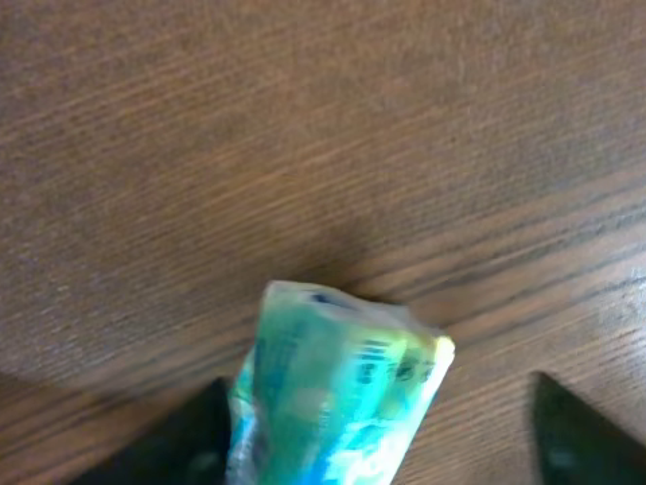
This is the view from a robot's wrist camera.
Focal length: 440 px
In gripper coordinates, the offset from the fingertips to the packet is 1 centimetre to the left, 0 centimetres up and 0 centimetres forward.
